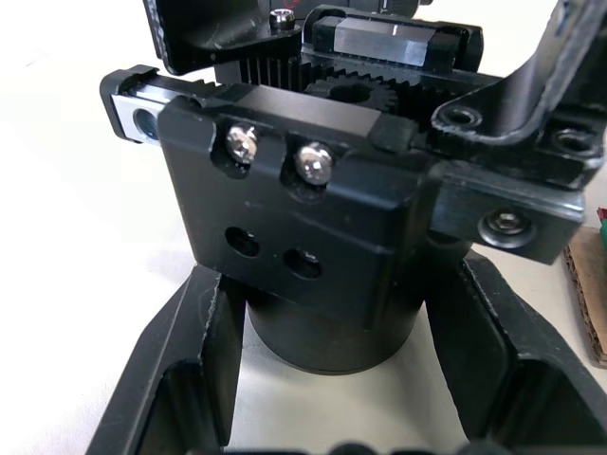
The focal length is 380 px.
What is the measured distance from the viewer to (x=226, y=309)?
0.069 m

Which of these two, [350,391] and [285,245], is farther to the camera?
[350,391]

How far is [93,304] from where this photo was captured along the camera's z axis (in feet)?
0.326

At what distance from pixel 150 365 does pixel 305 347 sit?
0.031 meters

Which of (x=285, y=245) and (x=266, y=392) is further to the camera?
(x=266, y=392)

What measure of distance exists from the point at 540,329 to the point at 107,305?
0.325 ft

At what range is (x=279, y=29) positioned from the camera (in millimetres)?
71

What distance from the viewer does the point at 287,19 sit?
7.1cm

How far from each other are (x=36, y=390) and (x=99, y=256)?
3.8 centimetres

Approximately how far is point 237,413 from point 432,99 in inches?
3.05

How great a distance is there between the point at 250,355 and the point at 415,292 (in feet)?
0.154

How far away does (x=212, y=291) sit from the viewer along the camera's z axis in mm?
69

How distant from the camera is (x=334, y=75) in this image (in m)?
0.069

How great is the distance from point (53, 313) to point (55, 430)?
30 mm

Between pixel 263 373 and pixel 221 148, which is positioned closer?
pixel 221 148

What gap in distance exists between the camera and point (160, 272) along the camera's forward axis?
106 millimetres

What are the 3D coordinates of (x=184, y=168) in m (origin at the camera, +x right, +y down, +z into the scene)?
(-0.018, -0.009, 0.056)

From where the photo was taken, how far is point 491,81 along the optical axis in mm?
65

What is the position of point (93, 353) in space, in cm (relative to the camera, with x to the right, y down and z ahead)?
(-5.2, 3.1, 9.1)

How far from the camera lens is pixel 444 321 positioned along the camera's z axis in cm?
7.5

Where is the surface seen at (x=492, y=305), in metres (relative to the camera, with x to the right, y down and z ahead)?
(0.032, 0.013, 0.063)
